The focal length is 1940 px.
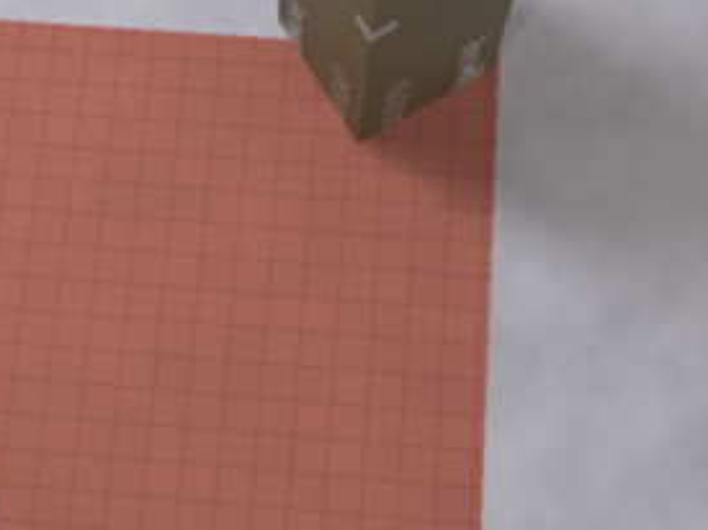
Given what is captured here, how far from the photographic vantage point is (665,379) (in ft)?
2.787

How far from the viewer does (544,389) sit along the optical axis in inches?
33.31

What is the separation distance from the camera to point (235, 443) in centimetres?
83.3

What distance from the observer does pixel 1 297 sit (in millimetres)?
846

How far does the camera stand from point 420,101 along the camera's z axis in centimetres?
86.5
